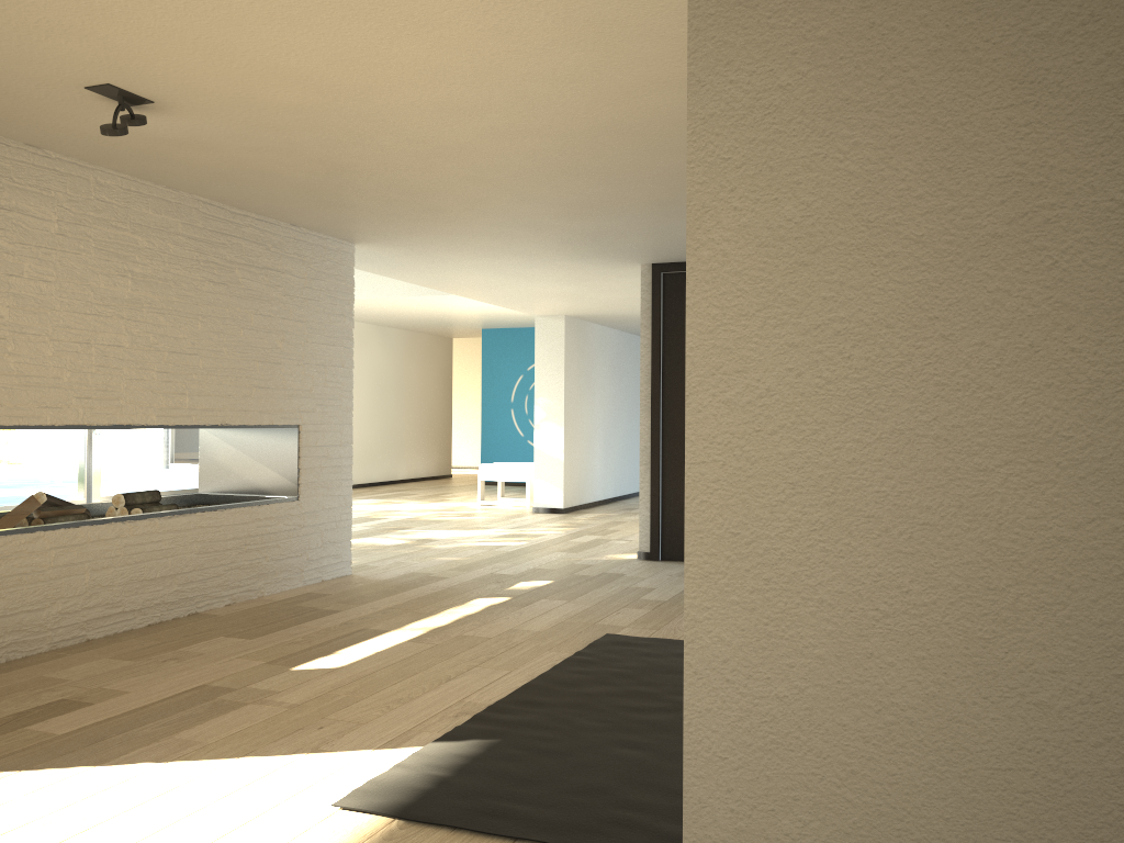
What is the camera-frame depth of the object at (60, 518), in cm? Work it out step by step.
Edges: (31, 523), (89, 514)
Actual size across the line of sight ≈ 25.7 cm
Size in the image = √((89 − 31)² + (523 − 514)²) = 59 px
Focal length ≈ 970 px
Depth = focal length × actual size ÷ size in the image = 970 × 25.7 ÷ 59 = 422.5 cm
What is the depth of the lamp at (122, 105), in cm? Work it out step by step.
Edges: (85, 87), (146, 123)
Actual size across the line of sight ≈ 23.2 cm
Size in the image = √((146 − 85)² + (123 − 87)²) = 71 px
Depth = focal length × actual size ÷ size in the image = 970 × 23.2 ÷ 71 = 317.0 cm
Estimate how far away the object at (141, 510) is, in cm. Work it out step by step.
Edges: (115, 511), (162, 506)
Actual size across the line of sight ≈ 22.6 cm
Size in the image = √((162 − 115)² + (511 − 506)²) = 47 px
Depth = focal length × actual size ÷ size in the image = 970 × 22.6 ÷ 47 = 466.4 cm
